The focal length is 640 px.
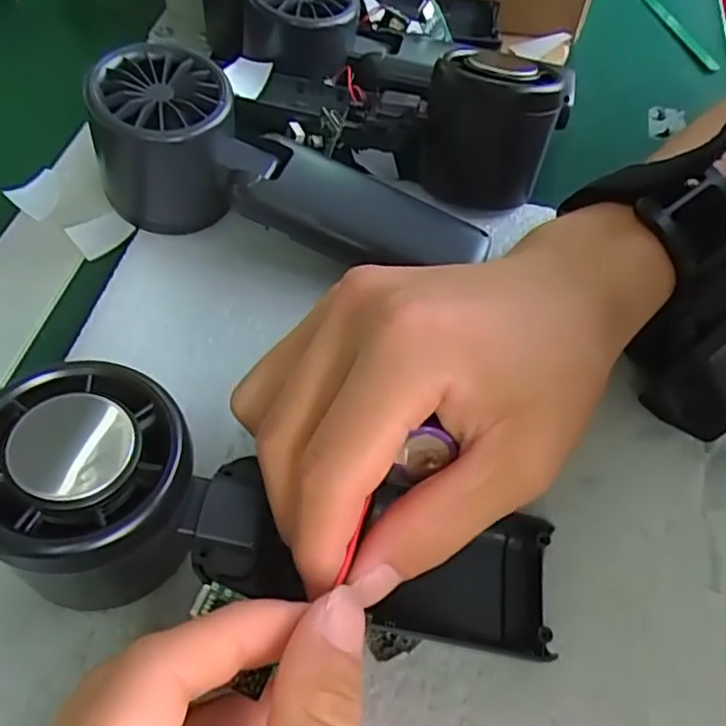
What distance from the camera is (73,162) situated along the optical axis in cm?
30.2

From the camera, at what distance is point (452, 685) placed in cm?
18.8

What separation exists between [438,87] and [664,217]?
115 mm

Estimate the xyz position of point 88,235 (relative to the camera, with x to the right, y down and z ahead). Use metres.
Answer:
(-0.123, -0.057, 0.285)

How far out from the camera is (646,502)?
21.7 centimetres

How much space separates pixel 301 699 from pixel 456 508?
57mm

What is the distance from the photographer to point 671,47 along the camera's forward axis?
1.263ft

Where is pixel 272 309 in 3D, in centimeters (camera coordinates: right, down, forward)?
(-3.6, -2.1, 25.5)

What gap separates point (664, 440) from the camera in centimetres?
23.1

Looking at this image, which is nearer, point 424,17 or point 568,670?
point 568,670

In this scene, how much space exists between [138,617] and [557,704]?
12.7 cm

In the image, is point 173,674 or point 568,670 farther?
point 568,670

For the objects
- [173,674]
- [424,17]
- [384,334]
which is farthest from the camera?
[424,17]

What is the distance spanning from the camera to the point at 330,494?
5.86 inches

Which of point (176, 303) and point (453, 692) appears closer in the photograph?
point (453, 692)

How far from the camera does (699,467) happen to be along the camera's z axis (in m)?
0.224

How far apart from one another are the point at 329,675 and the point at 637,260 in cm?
14.9

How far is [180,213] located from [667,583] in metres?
0.225

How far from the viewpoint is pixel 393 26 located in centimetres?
33.2

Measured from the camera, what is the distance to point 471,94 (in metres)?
0.258

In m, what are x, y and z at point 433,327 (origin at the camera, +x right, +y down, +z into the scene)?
(0.016, -0.008, 0.147)

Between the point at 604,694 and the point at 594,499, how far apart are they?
0.199ft

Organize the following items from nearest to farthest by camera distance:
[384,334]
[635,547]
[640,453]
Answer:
[384,334] → [635,547] → [640,453]
